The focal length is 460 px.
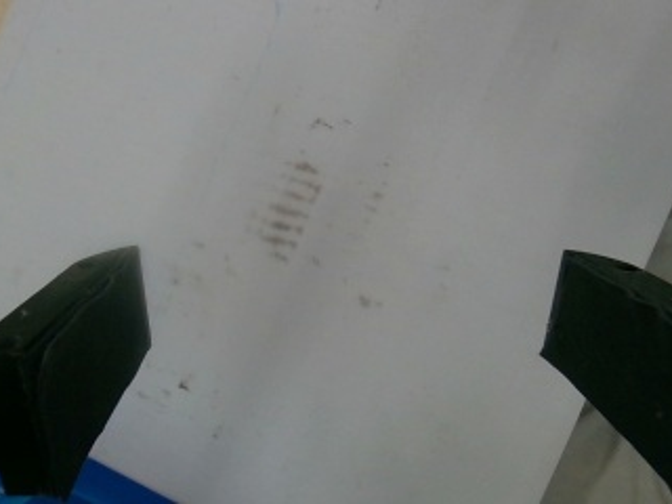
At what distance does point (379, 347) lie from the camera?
31.9 cm

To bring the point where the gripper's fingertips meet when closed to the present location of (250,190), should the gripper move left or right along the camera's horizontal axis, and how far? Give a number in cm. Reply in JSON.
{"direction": "left", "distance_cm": 6.3}

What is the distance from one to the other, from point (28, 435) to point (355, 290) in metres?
0.267

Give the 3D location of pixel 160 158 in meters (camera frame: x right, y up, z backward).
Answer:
(-0.129, 0.069, -0.324)

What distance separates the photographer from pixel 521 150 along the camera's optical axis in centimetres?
32.3

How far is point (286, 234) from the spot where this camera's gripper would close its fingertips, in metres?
0.213

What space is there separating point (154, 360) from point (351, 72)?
251 mm

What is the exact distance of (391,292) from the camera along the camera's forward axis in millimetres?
320

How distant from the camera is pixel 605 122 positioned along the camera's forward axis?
0.323m

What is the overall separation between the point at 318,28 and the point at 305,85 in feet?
0.138

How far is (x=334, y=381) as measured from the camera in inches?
12.55

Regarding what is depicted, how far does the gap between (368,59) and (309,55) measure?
0.042 meters

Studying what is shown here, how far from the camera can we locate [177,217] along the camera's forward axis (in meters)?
0.323

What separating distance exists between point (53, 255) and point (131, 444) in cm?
15.1

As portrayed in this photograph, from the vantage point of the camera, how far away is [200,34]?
326 millimetres

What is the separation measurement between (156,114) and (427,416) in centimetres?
29.0

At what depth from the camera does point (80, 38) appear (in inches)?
12.89

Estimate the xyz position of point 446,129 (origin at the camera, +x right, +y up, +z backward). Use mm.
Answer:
(76, 86, -323)

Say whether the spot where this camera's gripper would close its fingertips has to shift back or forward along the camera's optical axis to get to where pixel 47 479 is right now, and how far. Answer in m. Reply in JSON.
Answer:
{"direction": "back", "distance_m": 0.051}

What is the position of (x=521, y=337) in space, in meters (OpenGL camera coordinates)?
(0.125, -0.058, -0.319)

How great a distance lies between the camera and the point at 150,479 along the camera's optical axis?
1.040 ft

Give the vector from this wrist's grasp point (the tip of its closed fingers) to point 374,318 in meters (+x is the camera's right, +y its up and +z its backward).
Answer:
(0.025, -0.040, -0.207)
